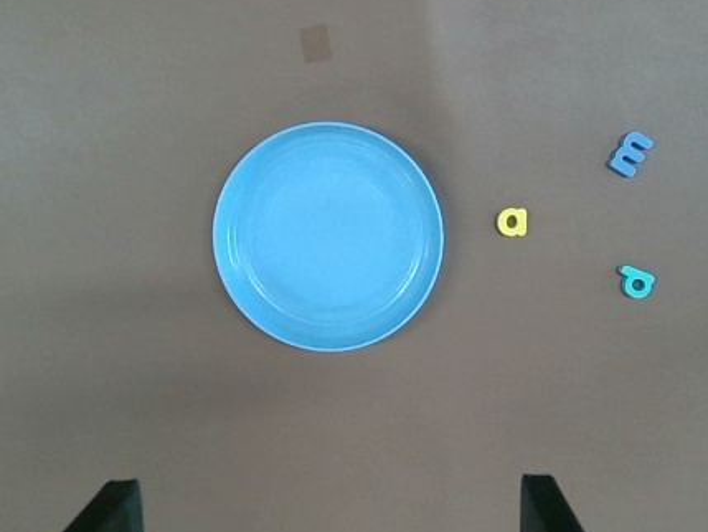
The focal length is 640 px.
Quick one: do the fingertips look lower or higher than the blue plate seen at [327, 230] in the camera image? Lower
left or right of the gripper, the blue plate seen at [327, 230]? Left
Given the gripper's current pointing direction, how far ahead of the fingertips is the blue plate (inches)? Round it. Approximately 16 inches
